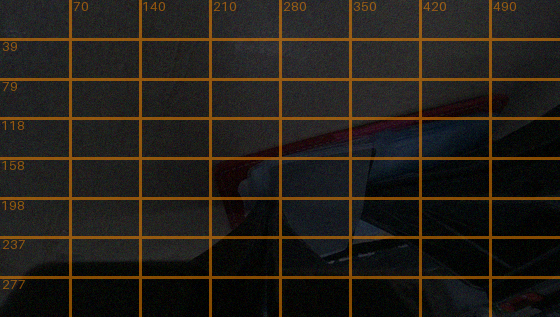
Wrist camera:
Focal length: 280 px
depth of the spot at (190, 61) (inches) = 3.6
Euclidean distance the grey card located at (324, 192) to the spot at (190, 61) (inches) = 3.7
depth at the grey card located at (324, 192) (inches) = 6.0
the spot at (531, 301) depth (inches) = 5.3
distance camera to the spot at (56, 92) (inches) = 3.3
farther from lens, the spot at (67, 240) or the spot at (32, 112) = spot at (67, 240)
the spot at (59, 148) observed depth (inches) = 3.8
